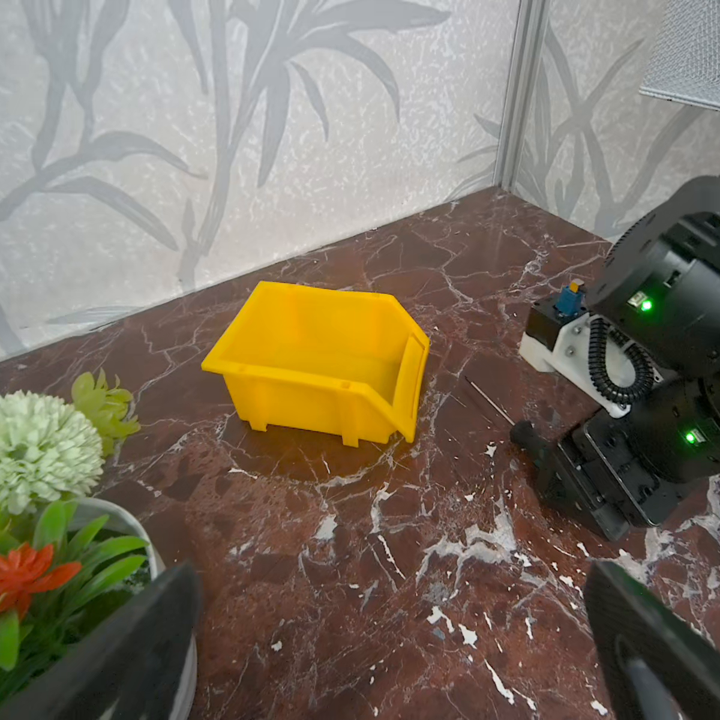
* **the bright yellow plastic open-top bin width across (cm):** 12.9
* **the bright yellow plastic open-top bin length estimate (cm):** 18.6
